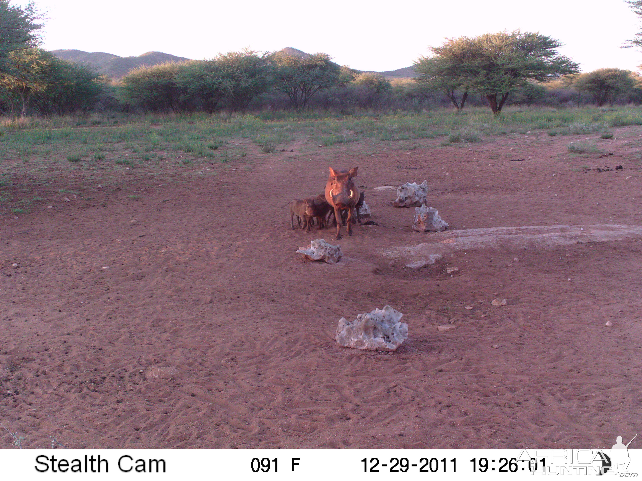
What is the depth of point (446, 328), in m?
4.508
